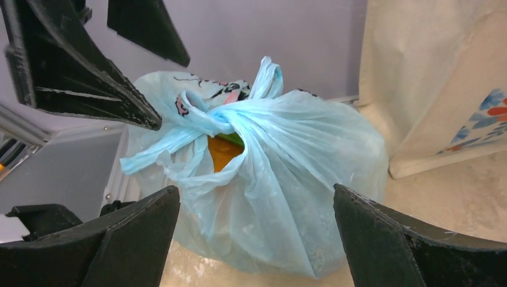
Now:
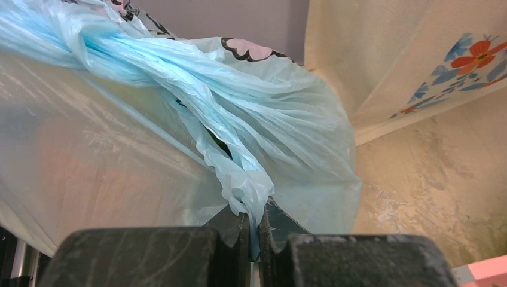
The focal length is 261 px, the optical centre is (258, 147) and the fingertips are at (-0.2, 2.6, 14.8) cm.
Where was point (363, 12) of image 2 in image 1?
[403, 66]
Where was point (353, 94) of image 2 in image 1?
[400, 131]
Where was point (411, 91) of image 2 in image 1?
[452, 133]
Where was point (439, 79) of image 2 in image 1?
[479, 124]
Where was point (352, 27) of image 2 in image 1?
[395, 76]
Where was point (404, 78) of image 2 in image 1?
[441, 122]
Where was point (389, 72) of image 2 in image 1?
[422, 118]
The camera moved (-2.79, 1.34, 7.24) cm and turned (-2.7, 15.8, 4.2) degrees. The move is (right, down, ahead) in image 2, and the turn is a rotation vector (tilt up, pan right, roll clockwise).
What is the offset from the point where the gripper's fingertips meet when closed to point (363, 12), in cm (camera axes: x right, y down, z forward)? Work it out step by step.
In image 1: (403, 66)
Lens distortion: small
Without the rotation = (403, 66) rotated by (2.7, -15.8, -4.2) degrees = (315, 54)
Shift in x = 315 - 363 = -48 px
Pixels from centre = 315 - 258 = 57 px
Depth = (focal length * move right - pixels from centre * move ahead) / shift = (261 * (-2.79) - 57 * 7.24) / (-48) = (-728.19 - 412.68) / (-48) = -1140.87 / (-48) = 23.8 cm
Right of the camera ~ 9.7 cm
Down from the camera ~ -12.5 cm
From the fingertips = (right, down, depth) - fingertips = (9.7, -12.5, 23.8) - (-0.2, 2.6, 14.8) = (9.9, -15.1, 9.0) cm
If I closed now, would that point be between the fingertips? no
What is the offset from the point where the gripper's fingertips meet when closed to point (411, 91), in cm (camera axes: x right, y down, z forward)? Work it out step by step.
In image 1: (452, 133)
Lens distortion: small
Without the rotation = (452, 133) rotated by (2.7, -15.8, -4.2) degrees = (356, 114)
Shift in x = 356 - 411 = -55 px
Pixels from centre = 356 - 258 = 98 px
Depth = (focal length * move right - pixels from centre * move ahead) / shift = (261 * (-2.79) - 98 * 7.24) / (-55) = (-728.19 - 709.52) / (-55) = -1437.71 / (-55) = 26.1 cm
Right of the camera ~ 15.5 cm
Down from the camera ~ -5.6 cm
From the fingertips = (right, down, depth) - fingertips = (15.5, -5.6, 26.1) - (-0.2, 2.6, 14.8) = (15.7, -8.2, 11.3) cm
If I closed now, would that point be between the fingertips? no
